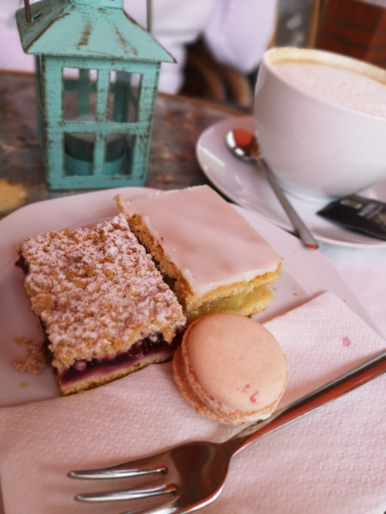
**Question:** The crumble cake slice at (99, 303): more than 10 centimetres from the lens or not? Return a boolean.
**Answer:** True

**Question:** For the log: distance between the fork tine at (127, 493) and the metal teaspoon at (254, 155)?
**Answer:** 24.6 centimetres.

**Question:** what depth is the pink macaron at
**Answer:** 26.2 centimetres.

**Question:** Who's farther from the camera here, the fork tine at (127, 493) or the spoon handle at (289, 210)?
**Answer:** The spoon handle.

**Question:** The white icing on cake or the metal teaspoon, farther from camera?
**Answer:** The metal teaspoon.

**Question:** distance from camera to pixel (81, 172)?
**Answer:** 36.7 centimetres.

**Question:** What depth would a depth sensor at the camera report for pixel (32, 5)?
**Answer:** 32.5 centimetres.

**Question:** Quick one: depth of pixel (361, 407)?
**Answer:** 27.5 centimetres.

